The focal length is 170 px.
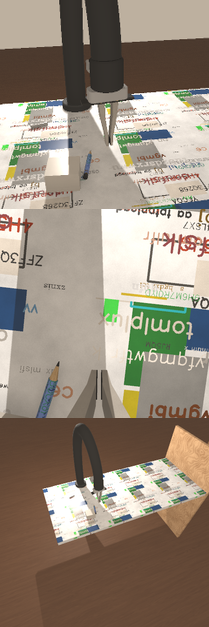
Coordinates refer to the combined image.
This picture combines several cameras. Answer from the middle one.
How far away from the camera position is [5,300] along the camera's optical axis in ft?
0.541

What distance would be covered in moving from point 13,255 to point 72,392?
0.151m

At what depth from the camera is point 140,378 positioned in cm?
17.3

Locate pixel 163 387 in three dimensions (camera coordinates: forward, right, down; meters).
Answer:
(0.174, 0.060, 0.075)

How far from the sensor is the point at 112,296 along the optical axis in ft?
0.554

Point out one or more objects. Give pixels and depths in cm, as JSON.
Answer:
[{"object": "pencil", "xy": [48, 393], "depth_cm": 16.1}]

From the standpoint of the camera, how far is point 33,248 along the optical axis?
0.164 metres

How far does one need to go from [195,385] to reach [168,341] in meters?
0.053

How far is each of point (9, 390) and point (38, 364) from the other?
4.1 cm

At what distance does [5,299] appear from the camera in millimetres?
165

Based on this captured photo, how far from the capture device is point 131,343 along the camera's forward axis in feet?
0.562

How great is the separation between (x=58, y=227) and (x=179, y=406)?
0.715 ft

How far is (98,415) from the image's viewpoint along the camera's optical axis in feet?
0.568

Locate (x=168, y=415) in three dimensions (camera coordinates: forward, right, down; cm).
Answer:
(17.6, 6.6, 10.5)

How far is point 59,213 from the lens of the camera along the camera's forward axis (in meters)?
0.164
